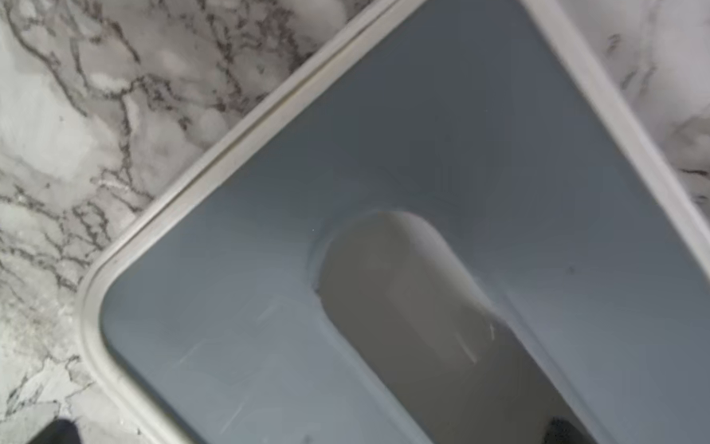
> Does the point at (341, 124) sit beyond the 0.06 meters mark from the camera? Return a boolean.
True
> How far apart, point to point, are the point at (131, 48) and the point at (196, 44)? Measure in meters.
0.020 meters
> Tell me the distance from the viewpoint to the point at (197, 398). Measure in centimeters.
12.4 centimeters
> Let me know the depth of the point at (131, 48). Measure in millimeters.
151 millimeters
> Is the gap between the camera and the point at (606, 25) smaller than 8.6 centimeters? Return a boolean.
False
